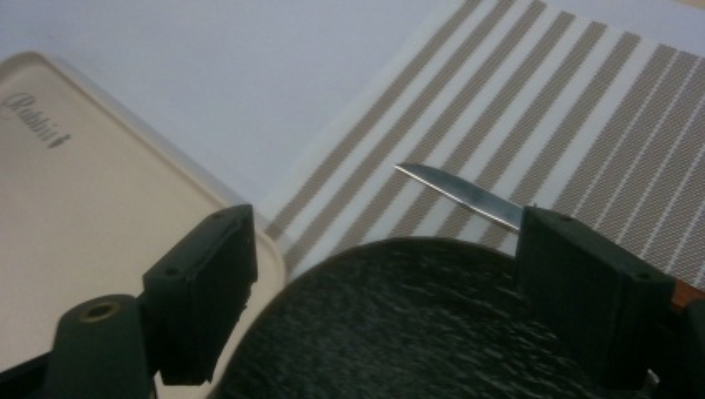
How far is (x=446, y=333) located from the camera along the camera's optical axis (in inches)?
7.19

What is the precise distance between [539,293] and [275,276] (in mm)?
164

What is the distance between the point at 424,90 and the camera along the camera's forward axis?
0.870ft

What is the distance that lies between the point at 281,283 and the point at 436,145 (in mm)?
135

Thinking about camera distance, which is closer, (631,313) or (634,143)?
(631,313)

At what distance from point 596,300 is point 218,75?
1.031 feet

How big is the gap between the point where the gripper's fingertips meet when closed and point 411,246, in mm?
89

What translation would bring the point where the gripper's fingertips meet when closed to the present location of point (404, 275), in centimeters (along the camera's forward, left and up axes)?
(8.2, -2.0, -3.4)

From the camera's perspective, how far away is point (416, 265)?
0.639ft

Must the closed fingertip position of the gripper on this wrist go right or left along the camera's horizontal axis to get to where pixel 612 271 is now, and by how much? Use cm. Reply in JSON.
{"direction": "right", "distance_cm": 3.9}

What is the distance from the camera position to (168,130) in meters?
0.291

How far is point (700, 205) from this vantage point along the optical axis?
202mm

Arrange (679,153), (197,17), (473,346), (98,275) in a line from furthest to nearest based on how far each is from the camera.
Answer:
1. (197,17)
2. (98,275)
3. (679,153)
4. (473,346)

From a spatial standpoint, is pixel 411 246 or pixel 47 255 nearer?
pixel 411 246

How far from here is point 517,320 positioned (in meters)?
0.178

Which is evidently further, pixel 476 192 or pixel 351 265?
pixel 476 192

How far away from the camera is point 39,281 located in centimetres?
24.9

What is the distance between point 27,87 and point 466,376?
0.439 metres

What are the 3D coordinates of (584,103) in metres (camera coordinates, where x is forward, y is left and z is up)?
(0.239, -0.155, 0.064)

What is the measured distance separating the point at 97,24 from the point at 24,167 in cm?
16.7

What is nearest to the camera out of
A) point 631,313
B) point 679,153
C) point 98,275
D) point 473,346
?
point 631,313

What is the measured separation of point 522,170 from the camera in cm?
22.8

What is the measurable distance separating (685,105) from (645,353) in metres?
0.241

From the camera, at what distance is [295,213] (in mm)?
241

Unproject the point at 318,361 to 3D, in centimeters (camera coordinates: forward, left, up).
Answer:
(18.5, 1.7, -8.3)

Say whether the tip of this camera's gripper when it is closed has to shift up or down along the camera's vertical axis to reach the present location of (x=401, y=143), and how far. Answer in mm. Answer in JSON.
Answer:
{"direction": "up", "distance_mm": 45}

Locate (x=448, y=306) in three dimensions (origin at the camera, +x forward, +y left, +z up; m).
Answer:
(0.187, -0.050, -0.056)
